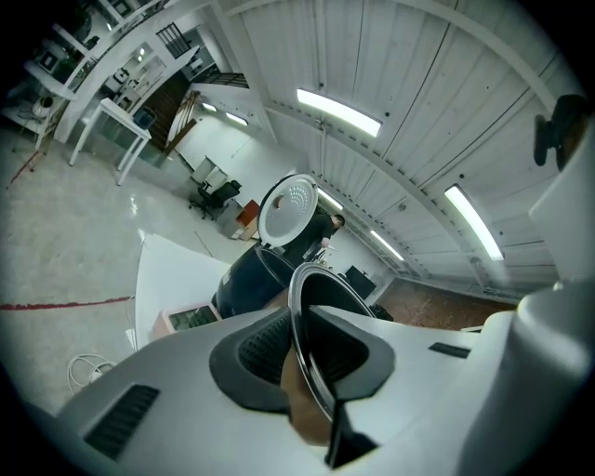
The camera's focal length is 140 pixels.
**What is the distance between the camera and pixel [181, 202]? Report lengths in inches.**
Its depth is about 88.5 in.

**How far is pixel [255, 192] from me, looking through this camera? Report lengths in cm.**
Its depth is about 336.9 cm.

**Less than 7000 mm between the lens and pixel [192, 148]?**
Yes

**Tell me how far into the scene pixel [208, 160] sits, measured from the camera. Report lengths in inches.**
The camera is 126.7 in from pixel [208, 160].

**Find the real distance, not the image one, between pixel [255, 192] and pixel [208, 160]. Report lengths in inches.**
Straight line: 68.3 in.

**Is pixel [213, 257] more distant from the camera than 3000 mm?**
No

